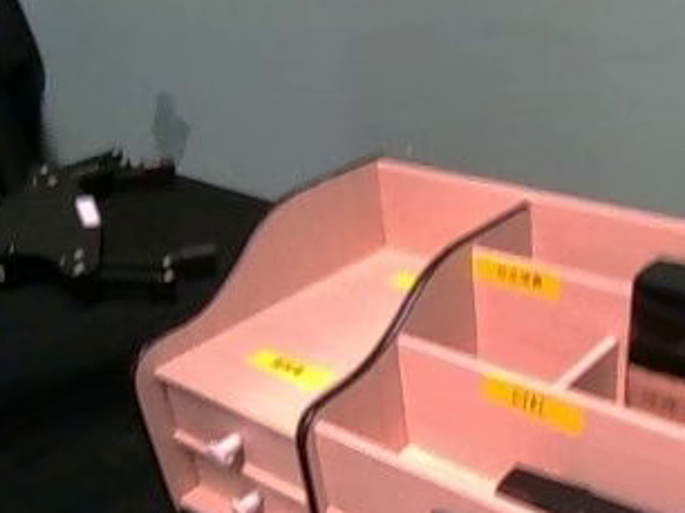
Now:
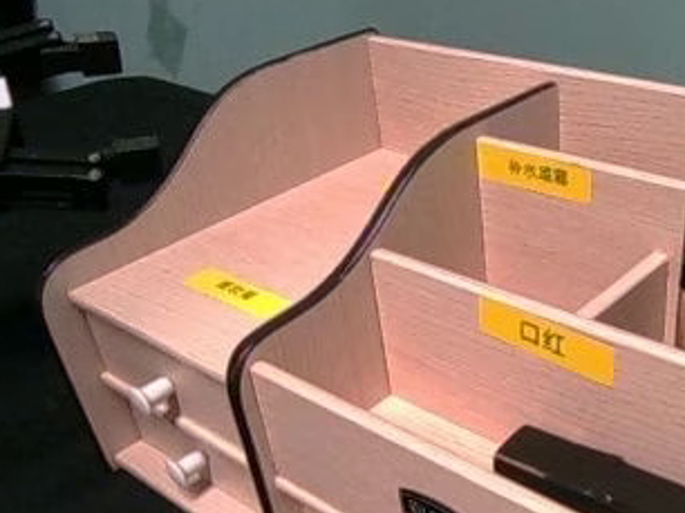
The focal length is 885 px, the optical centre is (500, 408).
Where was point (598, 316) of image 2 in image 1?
[570, 386]
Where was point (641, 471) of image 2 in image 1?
[602, 496]
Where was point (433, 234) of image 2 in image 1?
[441, 323]
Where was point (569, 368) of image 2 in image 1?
[548, 424]
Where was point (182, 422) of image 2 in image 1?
[246, 470]
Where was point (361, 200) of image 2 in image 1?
[377, 294]
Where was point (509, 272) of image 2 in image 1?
[498, 351]
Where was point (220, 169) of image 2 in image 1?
[266, 270]
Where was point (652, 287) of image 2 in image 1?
[607, 363]
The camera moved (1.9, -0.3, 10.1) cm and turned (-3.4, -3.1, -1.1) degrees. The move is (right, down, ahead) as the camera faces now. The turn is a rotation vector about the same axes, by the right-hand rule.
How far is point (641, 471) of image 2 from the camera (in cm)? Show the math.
Same point in image 1: (602, 496)
Lens distortion: small
Without the rotation = (602, 496) rotated by (3.4, 3.1, 1.1) degrees = (649, 446)
Parallax in y = 446 - 471 = -25 px
Pixels from centre = 446 - 408 = 38 px
Depth = (focal length * move down - pixels from centre * move ahead) / parallax = (885 * (-0.3) - 38 * 10.1) / (-25) = (-265.5 - 383.8) / (-25) = -649.3 / (-25) = 26.0 cm
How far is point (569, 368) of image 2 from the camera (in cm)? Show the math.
Same point in image 1: (548, 424)
Lens distortion: small
Without the rotation = (548, 424) rotated by (3.4, 3.1, 1.1) degrees = (596, 373)
Parallax in x = 596 - 569 = 27 px
Pixels from centre = 596 - 500 = 96 px
Depth = (focal length * move right - pixels from centre * move ahead) / parallax = (885 * 1.9 - 96 * 10.1) / 27 = (1681.5 - 969.6) / 27 = 711.9 / 27 = 26.4 cm
